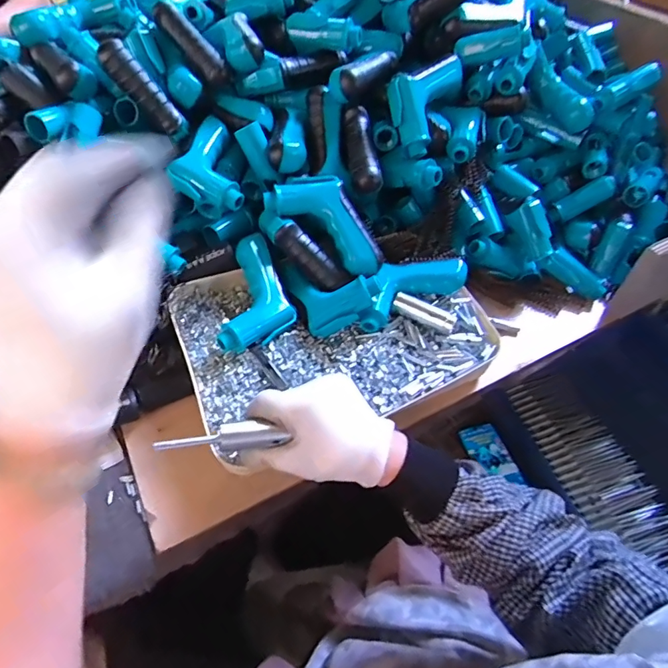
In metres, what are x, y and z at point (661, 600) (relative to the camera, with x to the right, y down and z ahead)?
(0.207, 0.169, 0.293)

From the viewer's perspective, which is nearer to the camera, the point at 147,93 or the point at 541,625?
the point at 541,625

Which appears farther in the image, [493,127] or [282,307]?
[493,127]

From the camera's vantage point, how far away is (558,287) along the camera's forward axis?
24.00 inches

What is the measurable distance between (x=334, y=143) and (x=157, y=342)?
30.6cm

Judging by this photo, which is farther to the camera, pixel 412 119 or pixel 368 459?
pixel 412 119

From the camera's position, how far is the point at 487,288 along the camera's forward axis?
2.029ft

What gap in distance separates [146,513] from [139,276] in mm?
302

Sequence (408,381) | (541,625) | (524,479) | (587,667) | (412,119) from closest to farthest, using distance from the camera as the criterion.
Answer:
(587,667) → (541,625) → (408,381) → (412,119) → (524,479)

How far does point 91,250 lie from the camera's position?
0.638 ft

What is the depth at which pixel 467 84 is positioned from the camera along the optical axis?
0.601 metres

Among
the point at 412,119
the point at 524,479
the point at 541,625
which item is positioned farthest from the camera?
the point at 524,479

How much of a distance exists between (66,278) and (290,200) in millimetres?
334

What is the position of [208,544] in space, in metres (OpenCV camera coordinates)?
(-0.116, 0.195, 0.428)

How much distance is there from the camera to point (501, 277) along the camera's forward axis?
61.4 centimetres

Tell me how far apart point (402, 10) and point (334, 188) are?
0.970 feet

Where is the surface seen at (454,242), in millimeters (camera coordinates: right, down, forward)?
(157, -120, 602)

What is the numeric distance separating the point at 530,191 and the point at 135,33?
0.513 meters

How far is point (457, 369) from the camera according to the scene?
486 millimetres

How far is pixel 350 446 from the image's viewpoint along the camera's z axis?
379 millimetres

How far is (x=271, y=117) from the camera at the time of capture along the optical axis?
555 millimetres

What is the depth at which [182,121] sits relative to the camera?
53.4cm

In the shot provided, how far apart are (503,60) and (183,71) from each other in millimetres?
392
